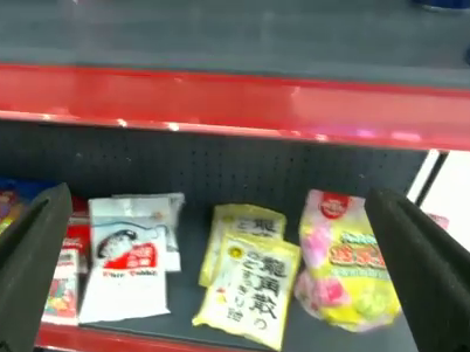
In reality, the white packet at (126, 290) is 0.116 m wide.
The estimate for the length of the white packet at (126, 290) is 0.214 m.
